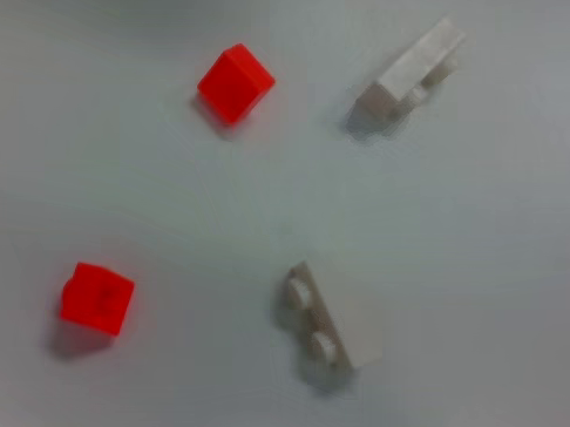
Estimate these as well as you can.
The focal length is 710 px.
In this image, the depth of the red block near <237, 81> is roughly 0.199 m.
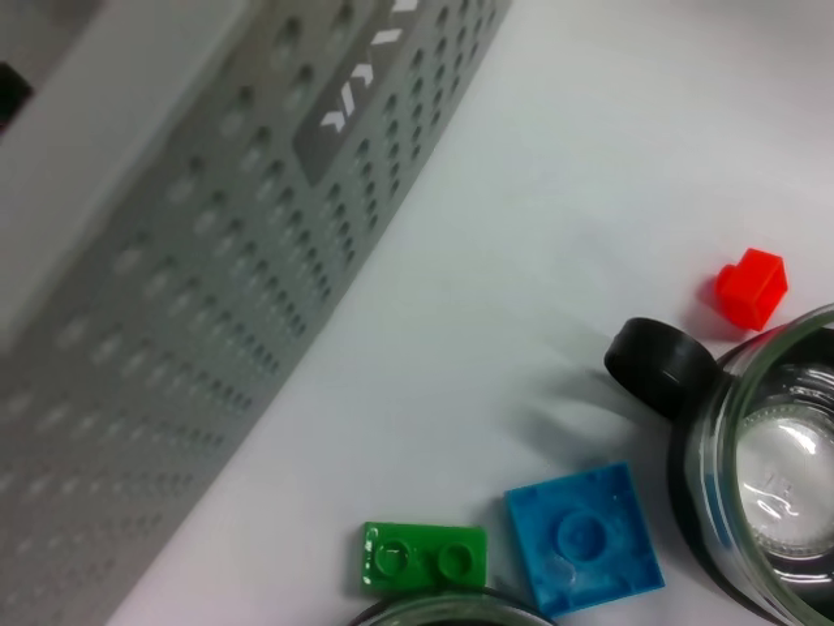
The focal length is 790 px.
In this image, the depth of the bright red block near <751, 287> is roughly 0.211 m.
